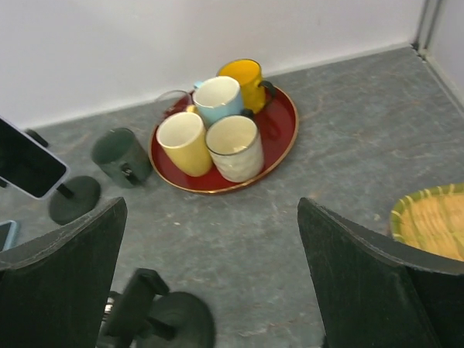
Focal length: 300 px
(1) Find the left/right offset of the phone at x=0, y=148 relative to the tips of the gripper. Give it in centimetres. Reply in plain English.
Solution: The left-right offset of the phone at x=0, y=148 with respect to the end effector is 31.0 centimetres left.
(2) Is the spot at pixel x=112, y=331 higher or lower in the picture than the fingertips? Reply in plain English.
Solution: In the picture, the spot at pixel x=112, y=331 appears lower than the fingertips.
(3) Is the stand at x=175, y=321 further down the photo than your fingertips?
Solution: Yes.
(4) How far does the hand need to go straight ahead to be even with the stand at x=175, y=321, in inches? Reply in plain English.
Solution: Along where the gripper points, the separation between its tips and the stand at x=175, y=321 is 0.8 inches.
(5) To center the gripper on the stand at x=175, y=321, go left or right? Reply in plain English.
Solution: Relative to the gripper, the stand at x=175, y=321 is on the left.
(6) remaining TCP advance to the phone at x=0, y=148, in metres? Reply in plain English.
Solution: Measured along the approach axis, the fingertips are short of the phone at x=0, y=148 by 0.222 metres.
